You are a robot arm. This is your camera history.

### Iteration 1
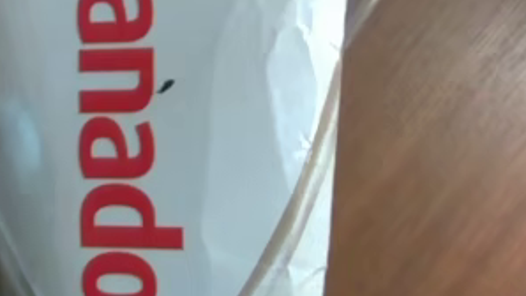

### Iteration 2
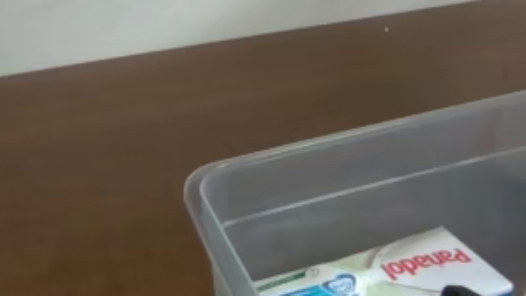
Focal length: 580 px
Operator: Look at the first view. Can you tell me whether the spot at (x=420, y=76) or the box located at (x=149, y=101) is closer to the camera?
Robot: the box located at (x=149, y=101)
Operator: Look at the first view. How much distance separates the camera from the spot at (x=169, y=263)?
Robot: around 6.4 cm
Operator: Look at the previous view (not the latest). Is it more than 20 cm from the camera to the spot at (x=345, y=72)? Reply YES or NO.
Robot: YES
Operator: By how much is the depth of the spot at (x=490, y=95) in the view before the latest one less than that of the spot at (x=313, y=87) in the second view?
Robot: 17.2 cm
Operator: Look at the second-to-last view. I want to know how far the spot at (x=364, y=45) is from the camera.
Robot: around 35.2 cm
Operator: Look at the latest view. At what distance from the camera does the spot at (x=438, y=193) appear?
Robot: around 32.7 cm
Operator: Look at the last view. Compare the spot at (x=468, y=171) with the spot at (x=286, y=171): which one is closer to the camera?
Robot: the spot at (x=286, y=171)
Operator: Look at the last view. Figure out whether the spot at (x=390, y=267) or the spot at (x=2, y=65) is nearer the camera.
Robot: the spot at (x=390, y=267)
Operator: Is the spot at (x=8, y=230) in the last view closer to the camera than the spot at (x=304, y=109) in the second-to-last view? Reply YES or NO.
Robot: NO
